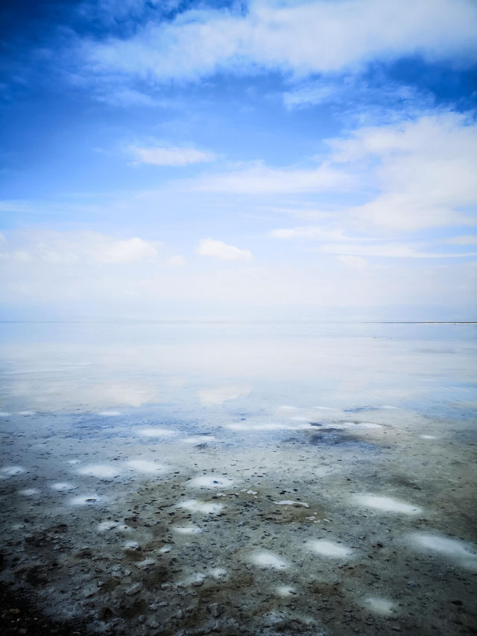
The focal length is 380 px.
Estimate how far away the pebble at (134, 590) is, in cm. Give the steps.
Edge pixels: (126, 594), (141, 584)
Actual span ≈ 11.2 cm
Span in pixels = √((141 − 126)² + (594 − 584)²) = 18 px
Distance from the camera = focal length × actual span / span in pixels = 380 × 11.2 / 18 = 236.4 cm
